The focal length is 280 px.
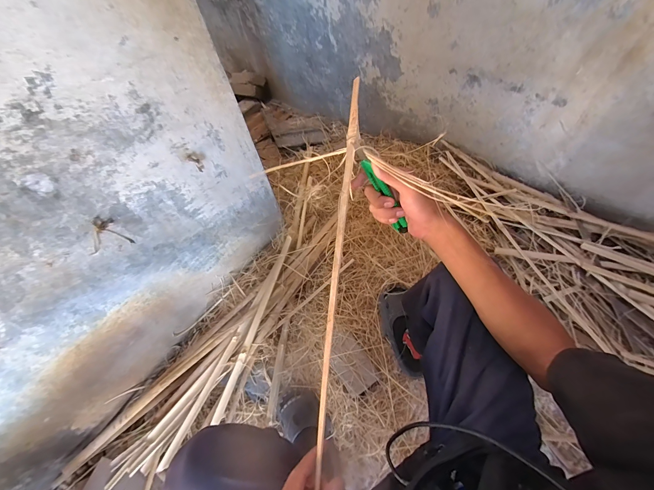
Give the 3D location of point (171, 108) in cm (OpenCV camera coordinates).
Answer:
(-32.9, -28.9, 60.6)

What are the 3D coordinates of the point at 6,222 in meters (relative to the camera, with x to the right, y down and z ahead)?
(-0.537, -0.037, 0.486)

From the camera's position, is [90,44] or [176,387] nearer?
[90,44]

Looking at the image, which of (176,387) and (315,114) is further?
(315,114)

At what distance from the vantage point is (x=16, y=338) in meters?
0.584

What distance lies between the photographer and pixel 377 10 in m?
1.012

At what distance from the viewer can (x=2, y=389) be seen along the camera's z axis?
61.1cm

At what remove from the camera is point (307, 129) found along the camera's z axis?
4.754ft

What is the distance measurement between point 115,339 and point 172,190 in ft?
1.489

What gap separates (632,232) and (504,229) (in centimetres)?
38.1

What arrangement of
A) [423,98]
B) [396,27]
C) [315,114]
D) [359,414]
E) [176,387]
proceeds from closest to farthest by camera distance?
[359,414] < [176,387] < [396,27] < [423,98] < [315,114]

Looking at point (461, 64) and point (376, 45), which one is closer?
point (461, 64)

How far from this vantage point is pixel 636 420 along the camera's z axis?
0.248 m

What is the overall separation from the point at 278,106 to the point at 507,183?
4.162 ft

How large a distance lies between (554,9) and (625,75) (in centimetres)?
26.5

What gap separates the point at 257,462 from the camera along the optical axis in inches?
17.90

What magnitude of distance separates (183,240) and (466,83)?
107.2 cm

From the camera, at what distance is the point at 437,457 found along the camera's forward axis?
1.110 ft

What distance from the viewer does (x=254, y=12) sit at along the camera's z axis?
1354mm

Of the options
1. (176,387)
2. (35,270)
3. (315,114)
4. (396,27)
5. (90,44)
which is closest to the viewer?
(90,44)

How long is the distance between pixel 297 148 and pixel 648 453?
4.614 feet

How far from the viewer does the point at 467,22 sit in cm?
87.6

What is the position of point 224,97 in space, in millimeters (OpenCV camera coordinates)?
(-247, -357, 687)
